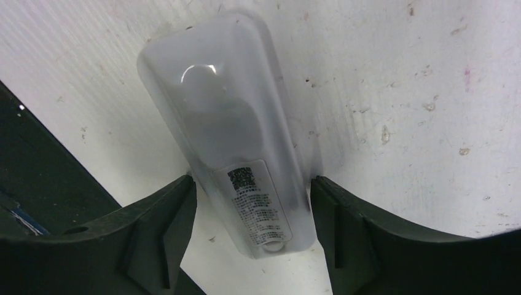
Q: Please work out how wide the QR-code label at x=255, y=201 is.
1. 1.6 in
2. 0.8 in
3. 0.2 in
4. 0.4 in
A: 2
